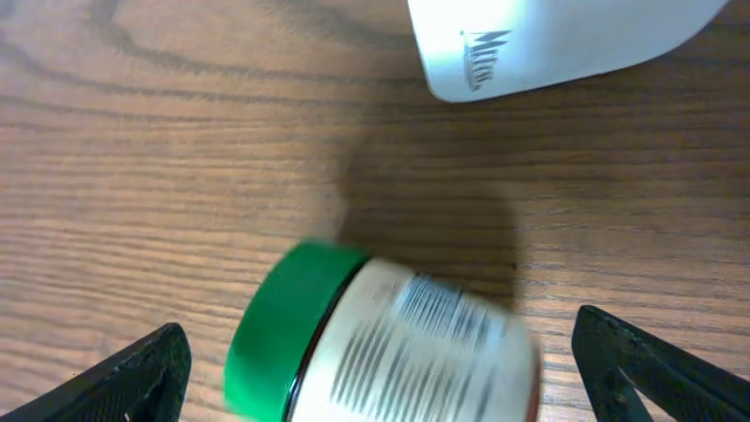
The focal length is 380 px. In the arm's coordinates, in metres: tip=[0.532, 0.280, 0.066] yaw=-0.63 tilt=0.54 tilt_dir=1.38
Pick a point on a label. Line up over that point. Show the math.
Label: at (423, 358)
Where the gripper would land: (370, 349)
Error right in the picture: about 0.013 m
Error up in the picture: about -0.001 m
Picture right, in the arm's axes = (cos(yaw), sin(yaw)) = (cos(-0.63), sin(-0.63)) = (0.808, -0.589)
Picture up, in the arm's axes = (-sin(yaw), cos(yaw)) = (0.589, 0.808)
Move = error right * picture right + error up * picture up = 0.013 * (0.808, -0.589) + (-0.001) * (0.589, 0.808) = (0.010, -0.008) m
Target = tip + move = (0.532, 0.280) + (0.010, -0.008) = (0.542, 0.272) m
Length of the move = sqrt(0.010^2 + (-0.008)^2) = 0.013 m
Lined up before the move (within 0.02 m)? 0.013 < 0.02, so yes
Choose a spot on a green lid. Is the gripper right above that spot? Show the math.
Green lid: at (295, 293)
Where the gripper would land: (370, 349)
Error right in the picture: about -0.022 m
Error up in the picture: about 0.013 m
Picture right, in the arm's axes = (cos(yaw), sin(yaw)) = (cos(-0.63), sin(-0.63)) = (0.808, -0.589)
Picture up, in the arm's axes = (-sin(yaw), cos(yaw)) = (0.589, 0.808)
Move = error right * picture right + error up * picture up = -0.022 * (0.808, -0.589) + 0.013 * (0.589, 0.808) = (-0.010, 0.023) m
Target = tip + move = (0.532, 0.280) + (-0.010, 0.023) = (0.522, 0.303) m
Length of the move = sqrt((-0.010)^2 + 0.023^2) = 0.025 m
Lined up (within 0.02 m)? 0.025 >= 0.02, so no
